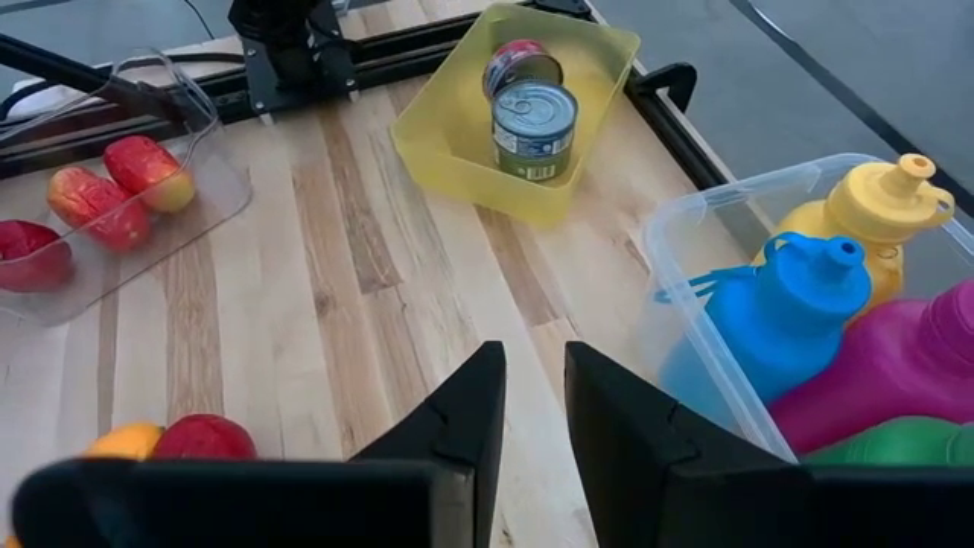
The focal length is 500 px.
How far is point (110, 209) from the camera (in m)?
0.465
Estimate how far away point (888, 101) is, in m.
1.852
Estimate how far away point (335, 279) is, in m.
0.472
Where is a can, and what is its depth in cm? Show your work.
Location: (522, 61)
Edges: (482, 75), (553, 57)
Apparent span = √((553 − 482)² + (75 − 57)²) = 73 px
Physical span ≈ 7.6 cm
Depth = focal length × physical span ÷ apparent span = 500 × 7.6 ÷ 73 = 52.1 cm
